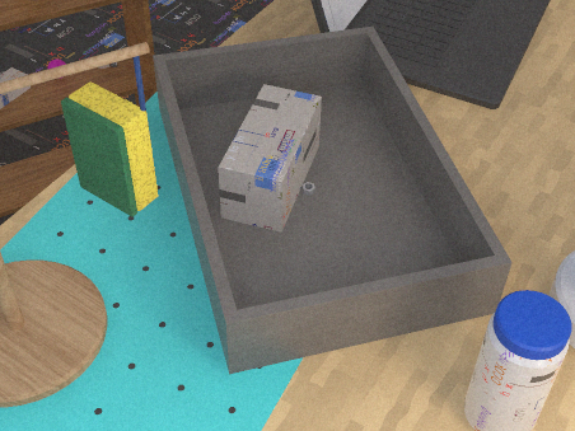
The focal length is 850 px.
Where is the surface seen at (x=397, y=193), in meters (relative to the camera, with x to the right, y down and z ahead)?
(0.119, -0.023, 0.909)

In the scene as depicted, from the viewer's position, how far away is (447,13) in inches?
44.77

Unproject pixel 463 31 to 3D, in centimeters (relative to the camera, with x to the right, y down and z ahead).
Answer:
(23.3, -24.4, 111.1)

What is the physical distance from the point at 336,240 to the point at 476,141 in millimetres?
234

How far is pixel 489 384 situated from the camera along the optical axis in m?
0.66

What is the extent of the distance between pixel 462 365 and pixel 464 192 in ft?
0.54

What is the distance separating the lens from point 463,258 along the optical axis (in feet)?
2.71

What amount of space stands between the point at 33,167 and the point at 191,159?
1.34 metres

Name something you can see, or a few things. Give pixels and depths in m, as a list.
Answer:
- jar (517, 365): 0.625 m
- box (270, 158): 0.836 m
- sponge (111, 148): 0.593 m

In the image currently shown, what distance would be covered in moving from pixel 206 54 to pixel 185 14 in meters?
1.67

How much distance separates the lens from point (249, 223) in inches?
34.30

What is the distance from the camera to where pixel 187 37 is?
2475 millimetres

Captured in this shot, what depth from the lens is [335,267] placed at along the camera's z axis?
2.743 feet

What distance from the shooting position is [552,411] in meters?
0.73

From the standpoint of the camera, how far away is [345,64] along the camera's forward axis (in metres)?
1.02
